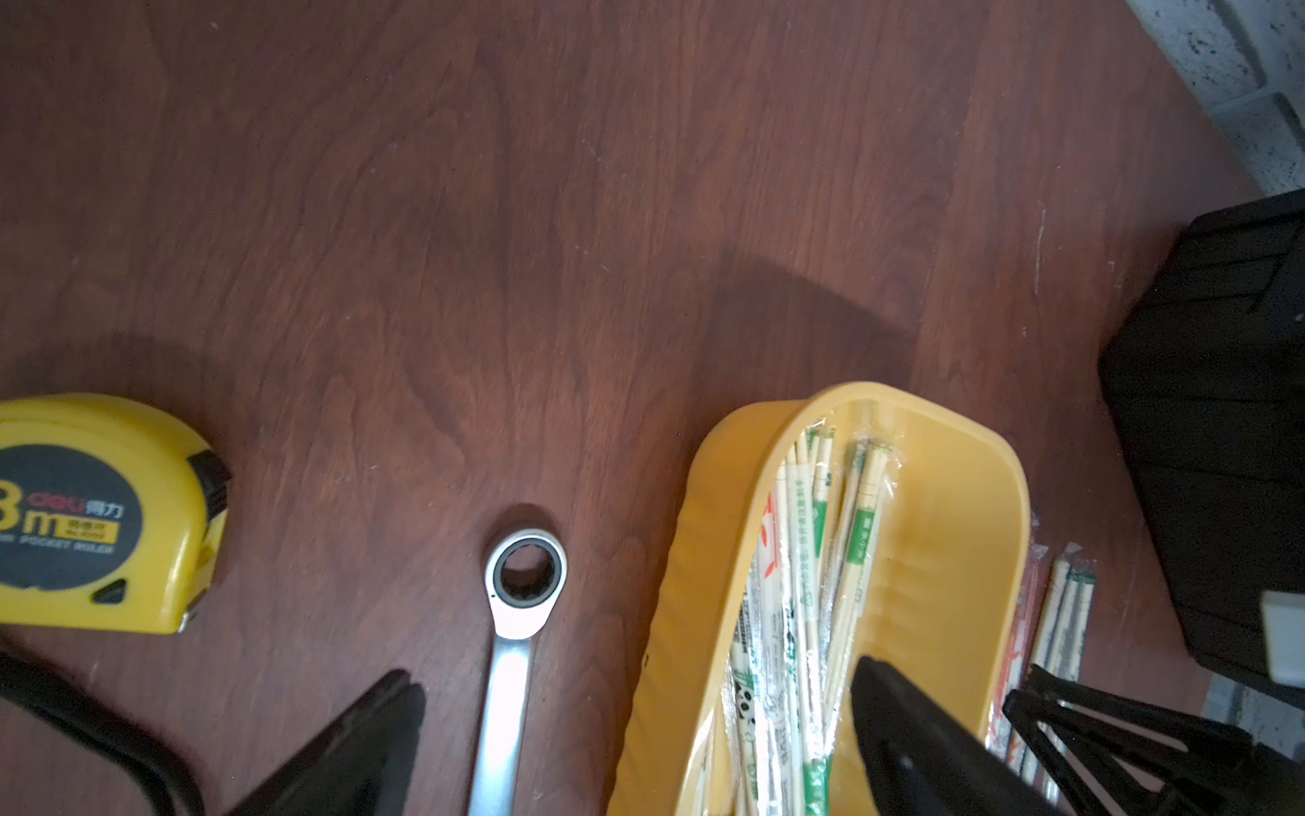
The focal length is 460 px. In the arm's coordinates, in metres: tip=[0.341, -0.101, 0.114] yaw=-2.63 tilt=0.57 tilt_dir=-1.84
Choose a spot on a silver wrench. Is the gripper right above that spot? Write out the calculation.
Silver wrench: at (518, 604)
Going straight down, the gripper lands at: (549, 536)
Error right in the picture ≈ -0.013 m
Error up in the picture ≈ -0.023 m
Picture right, in the arm's axes = (cos(yaw), sin(yaw)) = (cos(-2.63), sin(-2.63)) = (-0.872, -0.490)
Picture up, in the arm's axes = (-sin(yaw), cos(yaw)) = (0.490, -0.872)
Move = error right × picture right + error up × picture up = -0.013 × (-0.872, -0.490) + (-0.023) × (0.490, -0.872) = (0.000, 0.026) m
New position = tip + move = (0.341, -0.101) + (0.000, 0.026) = (0.341, -0.075) m
Distance to move = √(0.000² + 0.026²) = 0.026 m
Lined up (within 0.02 m)? 0.026 ≥ 0.02, so no
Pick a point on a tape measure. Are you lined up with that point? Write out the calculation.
Tape measure: at (115, 480)
Going straight down, the gripper lands at: (549, 536)
Error right in the picture ≈ -0.113 m
Error up in the picture ≈ 0.034 m
Picture right, in the arm's axes = (cos(yaw), sin(yaw)) = (cos(-2.63), sin(-2.63)) = (-0.872, -0.490)
Picture up, in the arm's axes = (-sin(yaw), cos(yaw)) = (0.490, -0.872)
Move = error right × picture right + error up × picture up = -0.113 × (-0.872, -0.490) + 0.034 × (0.490, -0.872) = (0.115, 0.026) m
New position = tip + move = (0.341, -0.101) + (0.115, 0.026) = (0.456, -0.075) m
Distance to move = √(0.115² + 0.026²) = 0.118 m
Lined up (within 0.02 m)? 0.118 ≥ 0.02, so no
